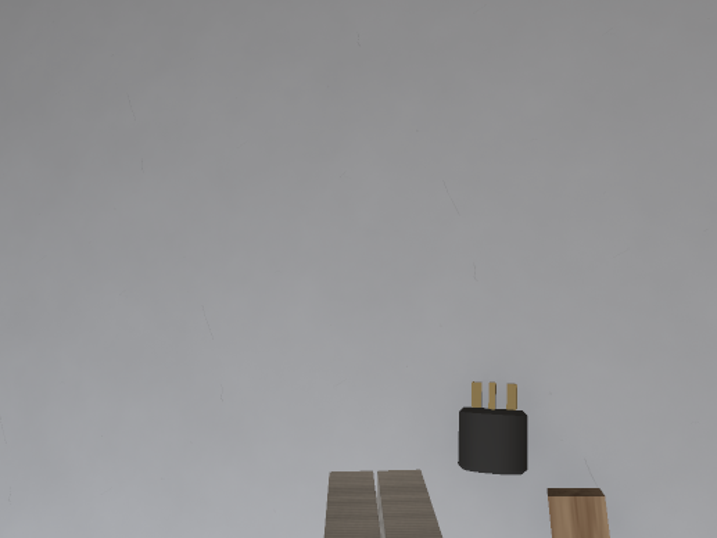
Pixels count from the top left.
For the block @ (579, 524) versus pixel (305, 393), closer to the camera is the block @ (579, 524).
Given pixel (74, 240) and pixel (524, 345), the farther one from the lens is pixel (74, 240).
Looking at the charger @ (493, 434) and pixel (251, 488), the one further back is pixel (251, 488).
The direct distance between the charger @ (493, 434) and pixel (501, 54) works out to 11in.
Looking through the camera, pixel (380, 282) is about 18in away.
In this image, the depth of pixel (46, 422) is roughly 20in.
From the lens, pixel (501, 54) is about 18in away.
